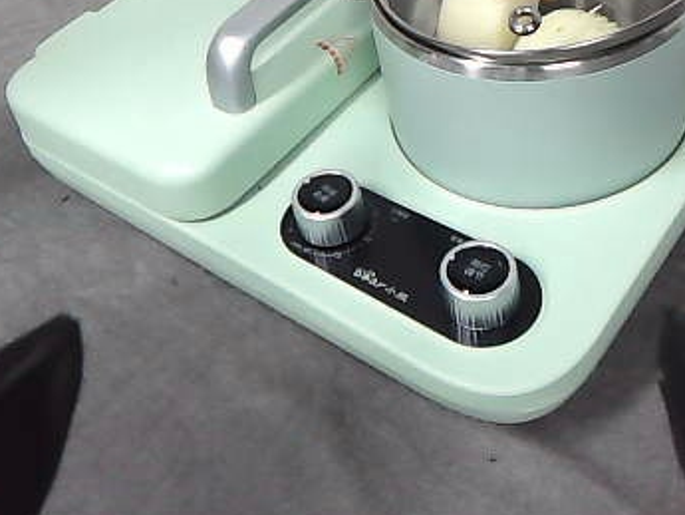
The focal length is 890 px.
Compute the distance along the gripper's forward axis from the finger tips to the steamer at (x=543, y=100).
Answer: ~24.6 cm
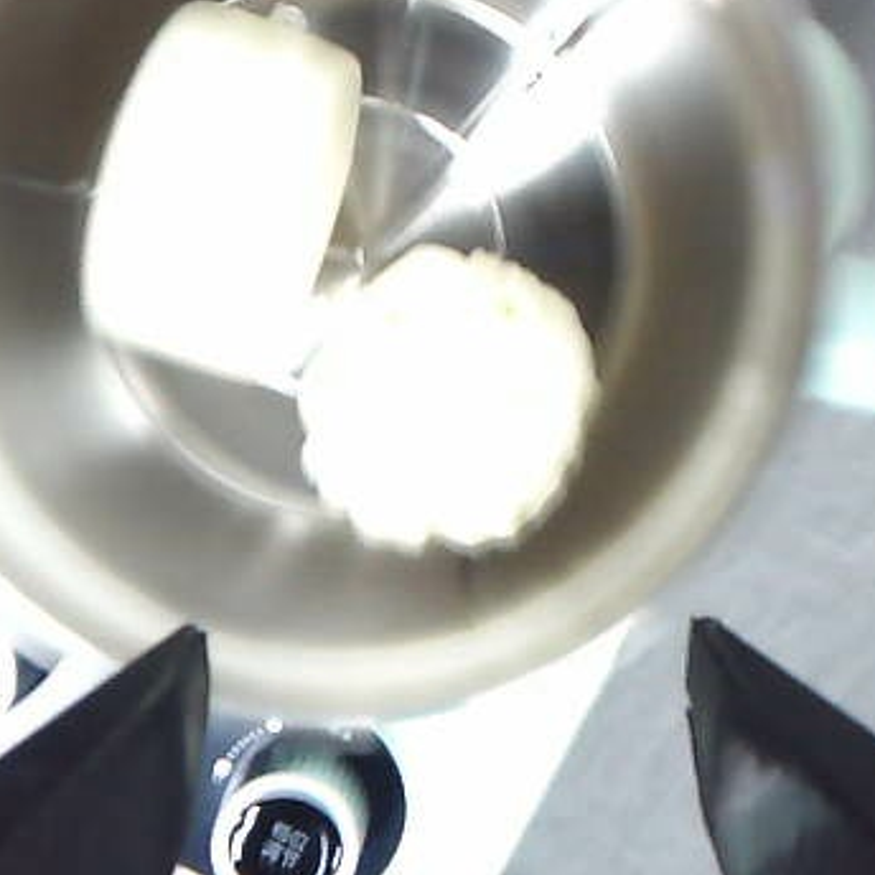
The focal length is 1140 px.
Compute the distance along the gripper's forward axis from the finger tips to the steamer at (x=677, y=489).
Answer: ~5.9 cm
